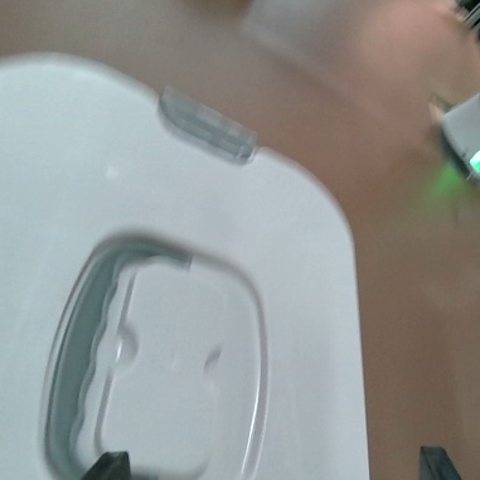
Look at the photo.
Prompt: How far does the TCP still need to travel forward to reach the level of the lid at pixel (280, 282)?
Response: 14.5 centimeters

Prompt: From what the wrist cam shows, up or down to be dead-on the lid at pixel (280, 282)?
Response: Up

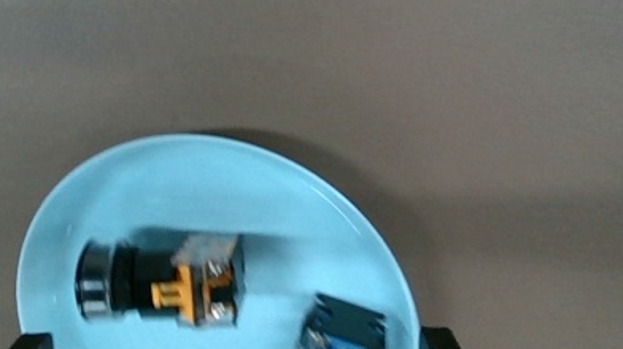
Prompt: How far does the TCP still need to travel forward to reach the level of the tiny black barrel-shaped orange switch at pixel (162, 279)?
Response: 8.2 centimeters

